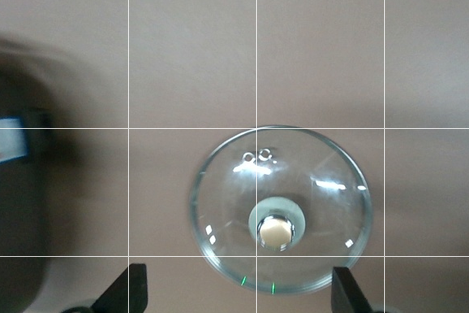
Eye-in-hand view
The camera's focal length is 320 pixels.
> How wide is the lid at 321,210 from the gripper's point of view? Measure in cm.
~24.7 cm
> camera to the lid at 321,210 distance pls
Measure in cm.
~42.1 cm
